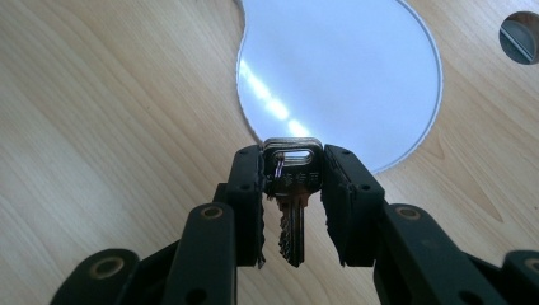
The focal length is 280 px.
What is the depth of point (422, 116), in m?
0.224
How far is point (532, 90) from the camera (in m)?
0.240
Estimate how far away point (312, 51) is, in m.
0.226
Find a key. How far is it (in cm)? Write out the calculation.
Pixel: (293, 154)
Opposite edges: (293, 139), (293, 264)
Apparent size = 264 - 139 = 125 px
Physical size ≈ 4.8 cm
Depth = focal length · physical size / apparent size = 280 · 4.8 / 125 = 10.8 cm
